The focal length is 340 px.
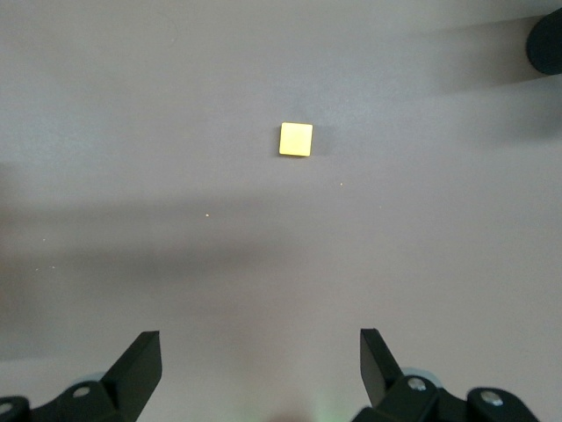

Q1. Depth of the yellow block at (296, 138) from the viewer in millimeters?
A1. The z-distance from the camera to the yellow block at (296, 138) is 543 millimeters.

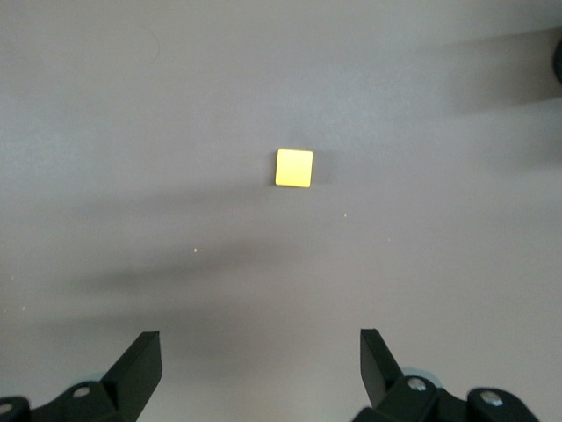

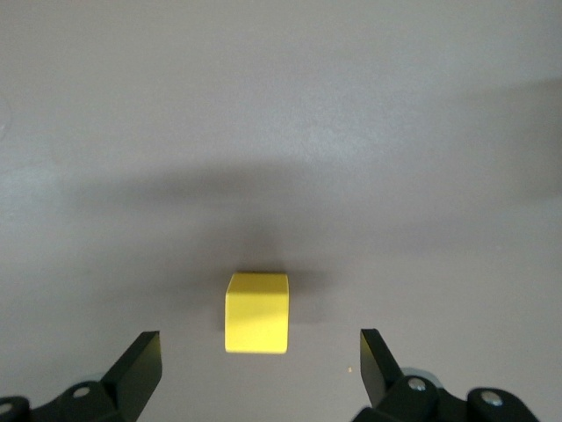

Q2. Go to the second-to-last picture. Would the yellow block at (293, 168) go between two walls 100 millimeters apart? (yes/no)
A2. Yes

